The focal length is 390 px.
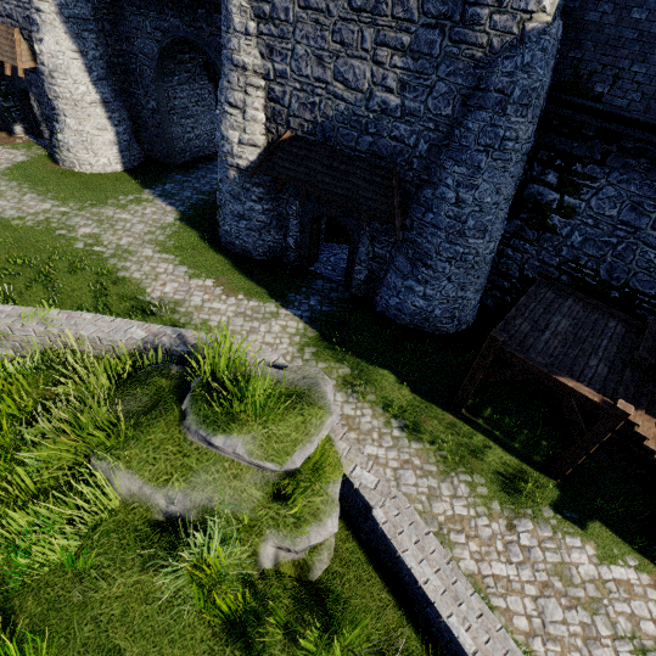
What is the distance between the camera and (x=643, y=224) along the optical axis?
10657mm

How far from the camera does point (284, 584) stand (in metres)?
4.42

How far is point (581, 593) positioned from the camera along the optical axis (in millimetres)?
8416

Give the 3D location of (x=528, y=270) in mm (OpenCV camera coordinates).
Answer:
(7127, -2037, 13492)

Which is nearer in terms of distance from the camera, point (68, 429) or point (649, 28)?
point (68, 429)

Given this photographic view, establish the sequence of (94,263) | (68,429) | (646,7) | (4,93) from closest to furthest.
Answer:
(68,429) → (646,7) → (94,263) → (4,93)

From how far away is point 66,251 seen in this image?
1615 centimetres

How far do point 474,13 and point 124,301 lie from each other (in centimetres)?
1374

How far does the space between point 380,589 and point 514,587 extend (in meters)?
5.58

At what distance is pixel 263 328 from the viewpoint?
14012 millimetres

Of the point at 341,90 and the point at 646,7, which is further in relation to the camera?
the point at 341,90

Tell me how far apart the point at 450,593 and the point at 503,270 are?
478 inches

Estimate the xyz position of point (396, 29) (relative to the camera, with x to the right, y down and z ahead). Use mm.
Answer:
(1829, -7941, 10179)

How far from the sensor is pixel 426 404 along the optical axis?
11.8 meters

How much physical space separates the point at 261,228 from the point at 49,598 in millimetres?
14126

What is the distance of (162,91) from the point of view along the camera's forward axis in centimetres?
2006

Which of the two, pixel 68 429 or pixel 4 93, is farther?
pixel 4 93

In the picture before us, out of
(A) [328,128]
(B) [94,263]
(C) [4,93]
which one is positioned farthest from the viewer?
(C) [4,93]

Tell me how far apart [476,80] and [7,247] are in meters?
17.9

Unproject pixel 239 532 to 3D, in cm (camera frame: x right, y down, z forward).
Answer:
(-101, 233, 453)

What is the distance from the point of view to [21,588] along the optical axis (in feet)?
13.4

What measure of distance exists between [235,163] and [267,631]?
14679 mm

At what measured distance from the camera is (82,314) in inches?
274
